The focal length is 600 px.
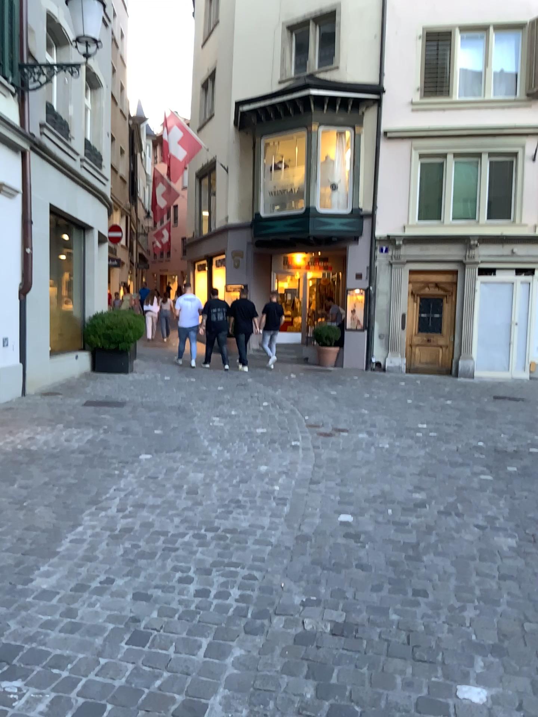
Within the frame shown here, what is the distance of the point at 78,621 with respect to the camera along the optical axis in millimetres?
2369

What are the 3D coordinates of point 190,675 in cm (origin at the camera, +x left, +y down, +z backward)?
(27, 112, -207)

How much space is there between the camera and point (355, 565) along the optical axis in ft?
9.66

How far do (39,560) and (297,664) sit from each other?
1.42 metres

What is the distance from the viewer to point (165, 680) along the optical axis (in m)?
2.03

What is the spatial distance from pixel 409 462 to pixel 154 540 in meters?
2.46

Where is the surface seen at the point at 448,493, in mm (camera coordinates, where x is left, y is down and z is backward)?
(-1228, 969, -4082)

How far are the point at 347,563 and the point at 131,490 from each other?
1639mm

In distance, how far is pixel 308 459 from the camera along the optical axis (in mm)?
4977

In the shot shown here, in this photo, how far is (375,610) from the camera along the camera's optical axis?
99.0 inches

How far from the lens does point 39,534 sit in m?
3.18

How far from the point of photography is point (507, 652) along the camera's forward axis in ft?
7.30

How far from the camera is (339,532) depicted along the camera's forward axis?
11.1ft

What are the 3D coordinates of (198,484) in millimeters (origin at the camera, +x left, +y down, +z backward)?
(481, 935, -4184)

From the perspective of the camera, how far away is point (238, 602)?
2568mm

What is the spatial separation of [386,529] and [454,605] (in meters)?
0.87
